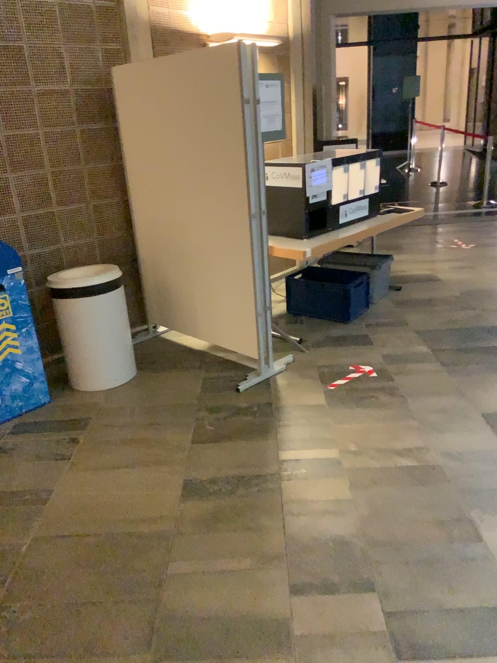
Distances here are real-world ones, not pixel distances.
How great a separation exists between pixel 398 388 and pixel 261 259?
1124 mm

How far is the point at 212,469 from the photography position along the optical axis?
8.68ft

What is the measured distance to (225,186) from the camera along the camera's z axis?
10.5 feet

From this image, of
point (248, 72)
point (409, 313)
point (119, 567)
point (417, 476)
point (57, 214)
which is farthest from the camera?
point (409, 313)

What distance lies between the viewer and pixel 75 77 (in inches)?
143

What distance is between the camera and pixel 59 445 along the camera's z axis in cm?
293

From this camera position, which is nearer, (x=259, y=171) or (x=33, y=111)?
(x=259, y=171)

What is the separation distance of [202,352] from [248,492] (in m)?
1.63

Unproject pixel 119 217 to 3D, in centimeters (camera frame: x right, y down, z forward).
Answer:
(-96, -79, 409)

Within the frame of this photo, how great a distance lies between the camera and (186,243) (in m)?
3.64

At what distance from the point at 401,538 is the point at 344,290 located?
2.61m

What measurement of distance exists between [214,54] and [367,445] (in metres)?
2.21

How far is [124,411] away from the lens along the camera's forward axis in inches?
128

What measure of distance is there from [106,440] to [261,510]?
104 centimetres

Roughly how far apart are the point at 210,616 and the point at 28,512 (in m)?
1.03

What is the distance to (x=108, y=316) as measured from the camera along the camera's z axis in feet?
11.2

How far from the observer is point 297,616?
6.01 ft

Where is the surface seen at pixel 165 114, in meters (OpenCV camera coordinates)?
(-0.51, -1.30, 3.40)

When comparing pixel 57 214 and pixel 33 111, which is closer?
pixel 33 111

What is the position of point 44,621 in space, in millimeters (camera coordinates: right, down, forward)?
(-701, 1024, 1889)

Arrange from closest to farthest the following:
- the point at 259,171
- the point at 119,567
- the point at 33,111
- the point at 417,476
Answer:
the point at 119,567 < the point at 417,476 < the point at 259,171 < the point at 33,111

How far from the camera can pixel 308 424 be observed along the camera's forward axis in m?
2.96
